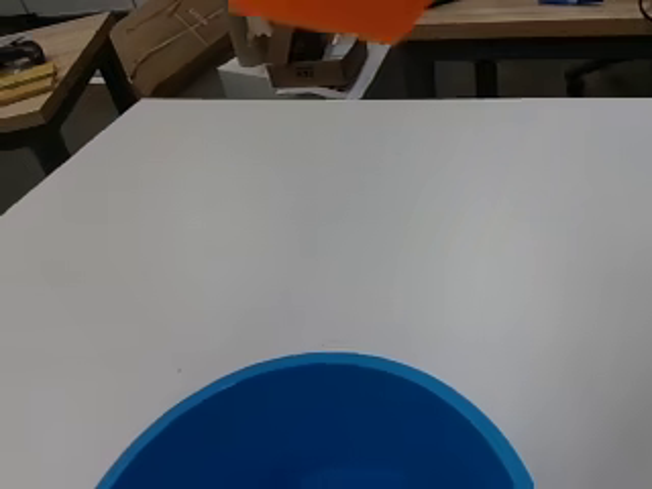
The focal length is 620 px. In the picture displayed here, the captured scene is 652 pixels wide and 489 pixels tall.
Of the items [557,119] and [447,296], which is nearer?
[447,296]

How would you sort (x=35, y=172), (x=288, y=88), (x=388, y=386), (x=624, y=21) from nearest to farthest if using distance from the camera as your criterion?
(x=388, y=386), (x=624, y=21), (x=288, y=88), (x=35, y=172)

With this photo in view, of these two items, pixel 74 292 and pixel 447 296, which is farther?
pixel 74 292

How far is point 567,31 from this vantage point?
1016mm

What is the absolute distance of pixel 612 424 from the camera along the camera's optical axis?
324 mm

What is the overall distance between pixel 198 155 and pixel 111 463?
359 millimetres

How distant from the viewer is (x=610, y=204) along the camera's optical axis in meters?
0.46

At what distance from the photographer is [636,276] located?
1.315 feet

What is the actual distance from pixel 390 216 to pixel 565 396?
0.21m

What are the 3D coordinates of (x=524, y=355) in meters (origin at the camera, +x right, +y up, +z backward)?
(0.116, -0.066, -0.369)

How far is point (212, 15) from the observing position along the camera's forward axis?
3196 mm

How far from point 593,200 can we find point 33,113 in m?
0.90

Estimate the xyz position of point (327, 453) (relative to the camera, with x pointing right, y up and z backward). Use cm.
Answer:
(-0.1, -10.4, -30.9)

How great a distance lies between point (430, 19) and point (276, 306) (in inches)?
32.86

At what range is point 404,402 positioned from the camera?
0.882 feet

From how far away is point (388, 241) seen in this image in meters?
0.48

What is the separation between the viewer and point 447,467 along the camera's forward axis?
0.27m

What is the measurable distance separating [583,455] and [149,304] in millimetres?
315

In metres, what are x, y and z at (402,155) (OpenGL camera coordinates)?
(0.068, 0.082, -0.569)

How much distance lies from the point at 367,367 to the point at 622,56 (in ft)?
3.14

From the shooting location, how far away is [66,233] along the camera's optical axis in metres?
0.58

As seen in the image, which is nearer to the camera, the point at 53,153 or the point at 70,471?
the point at 70,471

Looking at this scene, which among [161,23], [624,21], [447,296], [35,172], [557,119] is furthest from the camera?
[161,23]
